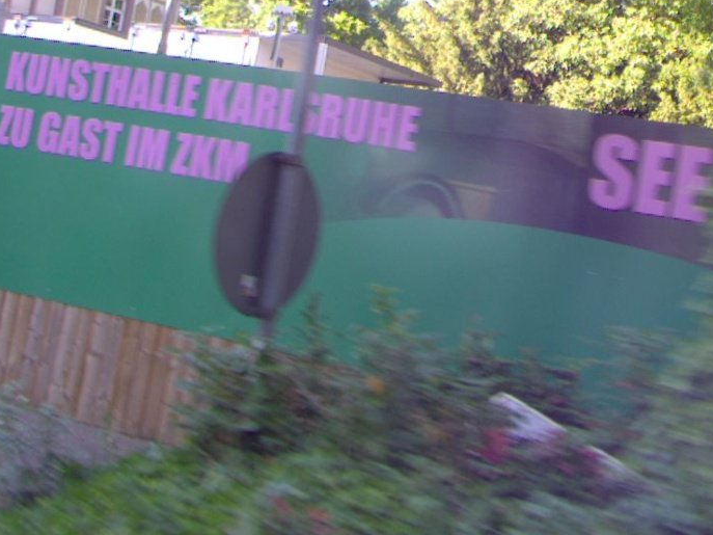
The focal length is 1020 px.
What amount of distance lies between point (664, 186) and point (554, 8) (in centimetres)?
3057

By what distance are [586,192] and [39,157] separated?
3298 millimetres

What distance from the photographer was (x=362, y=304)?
17.9ft

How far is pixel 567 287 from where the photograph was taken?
198 inches

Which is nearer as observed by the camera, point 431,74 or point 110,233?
point 110,233

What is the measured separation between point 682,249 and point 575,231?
53cm

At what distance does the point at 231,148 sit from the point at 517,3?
104 feet

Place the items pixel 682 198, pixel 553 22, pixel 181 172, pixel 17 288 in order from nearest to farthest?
pixel 682 198 → pixel 181 172 → pixel 17 288 → pixel 553 22

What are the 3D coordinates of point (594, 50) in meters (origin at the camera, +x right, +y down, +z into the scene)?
(7.89, -6.93, 32.87)

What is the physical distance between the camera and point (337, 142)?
5.55 metres

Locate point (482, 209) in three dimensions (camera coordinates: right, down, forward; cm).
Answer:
(65, -28, 522)

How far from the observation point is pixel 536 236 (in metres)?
5.09

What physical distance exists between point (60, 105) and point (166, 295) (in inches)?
52.0

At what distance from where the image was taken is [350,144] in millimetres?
5518

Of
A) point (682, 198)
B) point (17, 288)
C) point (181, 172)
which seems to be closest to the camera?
point (682, 198)

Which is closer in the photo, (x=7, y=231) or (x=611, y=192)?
(x=611, y=192)

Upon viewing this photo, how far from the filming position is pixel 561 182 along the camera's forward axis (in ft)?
16.5

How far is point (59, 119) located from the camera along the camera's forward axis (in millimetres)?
6316

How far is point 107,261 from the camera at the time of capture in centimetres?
612

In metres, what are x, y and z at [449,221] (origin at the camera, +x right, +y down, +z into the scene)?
(0.49, -0.23, 5.30)

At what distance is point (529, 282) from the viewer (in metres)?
5.11

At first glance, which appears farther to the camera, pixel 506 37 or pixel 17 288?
pixel 506 37

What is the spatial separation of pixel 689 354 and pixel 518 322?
33.9 inches
